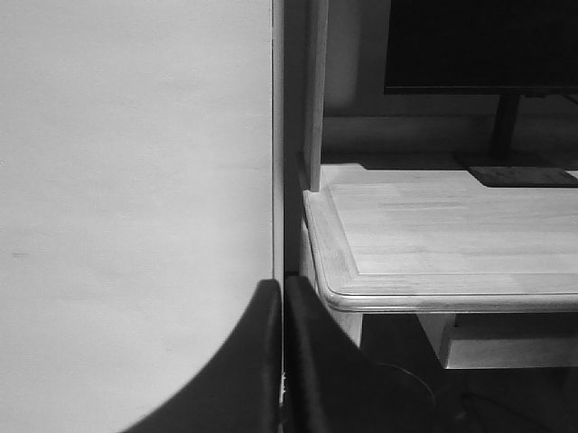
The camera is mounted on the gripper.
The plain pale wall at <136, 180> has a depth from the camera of 0.76 meters.
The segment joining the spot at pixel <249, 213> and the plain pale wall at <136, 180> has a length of 0.20 meters.
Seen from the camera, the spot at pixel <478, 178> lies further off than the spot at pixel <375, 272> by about 0.29 meters.
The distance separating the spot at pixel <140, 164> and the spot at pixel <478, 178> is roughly 0.60 meters.
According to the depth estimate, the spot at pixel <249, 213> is 0.79 meters from the camera.
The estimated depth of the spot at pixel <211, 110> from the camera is 0.71 meters.
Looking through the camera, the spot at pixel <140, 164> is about 0.75 meters away.
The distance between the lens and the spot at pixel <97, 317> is 0.86 meters.
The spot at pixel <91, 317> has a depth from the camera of 0.86 meters.
